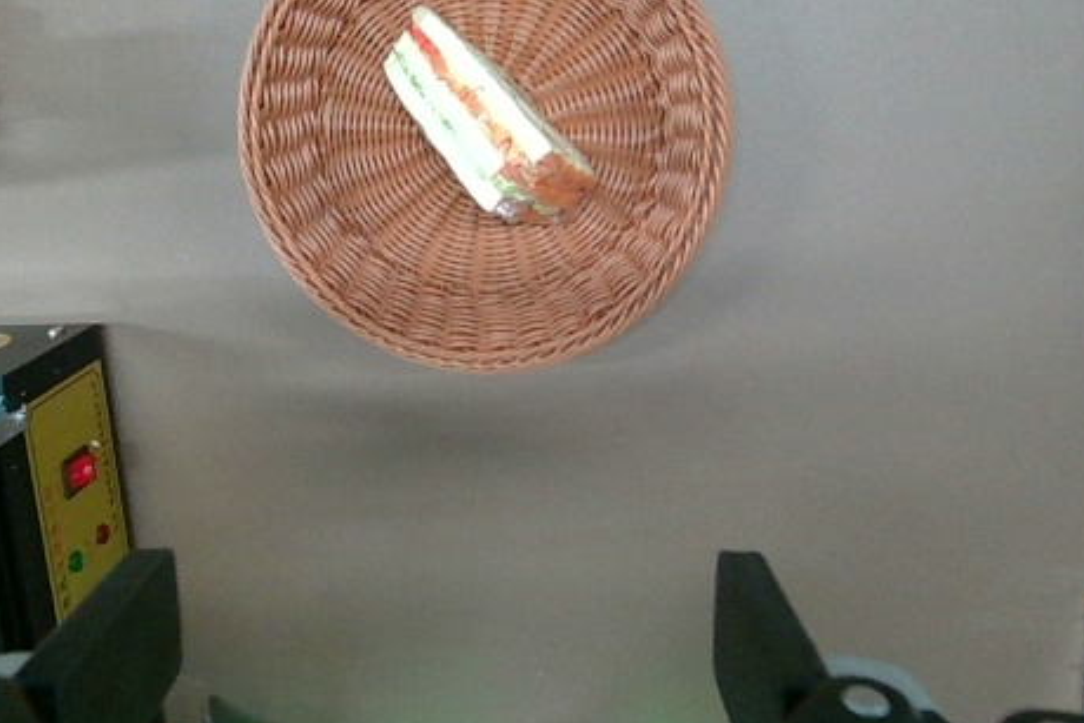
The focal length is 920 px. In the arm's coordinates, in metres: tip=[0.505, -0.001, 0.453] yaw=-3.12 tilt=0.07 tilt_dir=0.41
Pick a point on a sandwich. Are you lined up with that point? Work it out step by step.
Sandwich: at (488, 121)
Where the gripper would land: (541, 225)
Offset right in the picture ≈ -0.024 m
Offset up in the picture ≈ 0.070 m
Picture right, in the arm's axes = (cos(yaw), sin(yaw)) = (cos(-3.12), sin(-3.12)) = (-1.000, -0.022)
Picture up, in the arm's axes = (-sin(yaw), cos(yaw)) = (0.022, -1.000)
Move = offset right × picture right + offset up × picture up = -0.024 × (-1.000, -0.022) + 0.070 × (0.022, -1.000) = (0.026, -0.069) m
New position = tip + move = (0.505, -0.001) + (0.026, -0.069) = (0.531, -0.070) m
Length of the move = √(0.026² + (-0.069)²) = 0.074 m
Lined up (within 0.02 m)? 0.074 ≥ 0.02, so no
